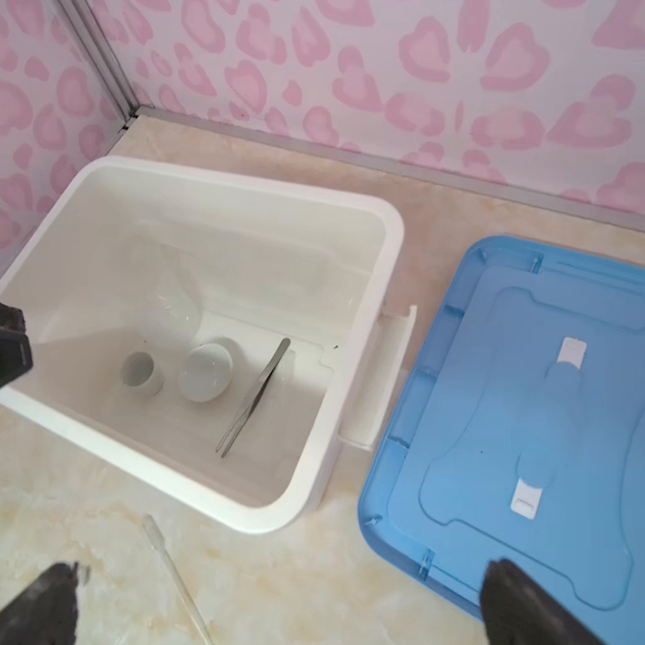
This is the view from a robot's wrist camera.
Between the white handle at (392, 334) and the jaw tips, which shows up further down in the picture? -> The jaw tips
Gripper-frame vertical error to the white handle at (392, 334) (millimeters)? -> down: 38
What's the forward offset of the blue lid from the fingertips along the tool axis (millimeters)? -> 224
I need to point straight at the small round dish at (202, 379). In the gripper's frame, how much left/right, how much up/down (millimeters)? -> left: 77, down: 155
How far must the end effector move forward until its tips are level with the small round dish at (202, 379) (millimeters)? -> 335
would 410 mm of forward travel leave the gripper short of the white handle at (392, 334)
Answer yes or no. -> No
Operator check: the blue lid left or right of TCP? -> right
